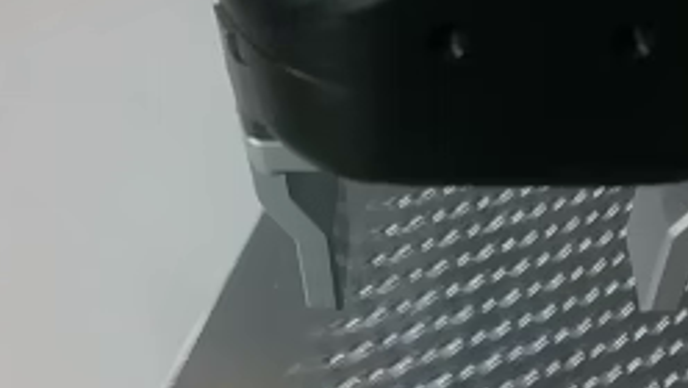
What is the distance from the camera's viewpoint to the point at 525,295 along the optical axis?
427 mm

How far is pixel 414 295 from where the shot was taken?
41.8 cm

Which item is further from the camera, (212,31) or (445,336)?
(212,31)

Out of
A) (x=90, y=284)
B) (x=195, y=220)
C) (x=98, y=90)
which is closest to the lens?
(x=90, y=284)

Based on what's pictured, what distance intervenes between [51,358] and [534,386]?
0.724 feet

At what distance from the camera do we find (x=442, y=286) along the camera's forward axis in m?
0.42

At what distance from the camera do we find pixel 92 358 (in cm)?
38.0

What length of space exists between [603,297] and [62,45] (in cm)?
31.6

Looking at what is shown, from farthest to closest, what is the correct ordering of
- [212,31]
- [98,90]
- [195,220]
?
[212,31] → [98,90] → [195,220]

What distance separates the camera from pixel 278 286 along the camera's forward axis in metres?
0.41

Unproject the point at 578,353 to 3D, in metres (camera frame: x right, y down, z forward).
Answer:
(0.118, 0.081, 0.413)

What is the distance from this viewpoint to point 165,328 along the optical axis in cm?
39.3

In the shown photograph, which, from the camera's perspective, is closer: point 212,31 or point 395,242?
point 395,242

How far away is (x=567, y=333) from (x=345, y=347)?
0.12 metres

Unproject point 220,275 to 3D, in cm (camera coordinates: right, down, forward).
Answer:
(-5.9, 3.9, 41.0)

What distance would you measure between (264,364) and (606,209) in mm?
212

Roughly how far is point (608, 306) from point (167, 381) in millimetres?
224

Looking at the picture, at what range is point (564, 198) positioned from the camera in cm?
46.5

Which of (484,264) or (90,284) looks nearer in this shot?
(90,284)

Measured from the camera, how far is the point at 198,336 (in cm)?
39.2

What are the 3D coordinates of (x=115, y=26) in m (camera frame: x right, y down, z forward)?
(-0.124, -0.091, 0.484)

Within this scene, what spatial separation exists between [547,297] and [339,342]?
11.3 cm

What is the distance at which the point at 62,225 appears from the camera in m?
0.41
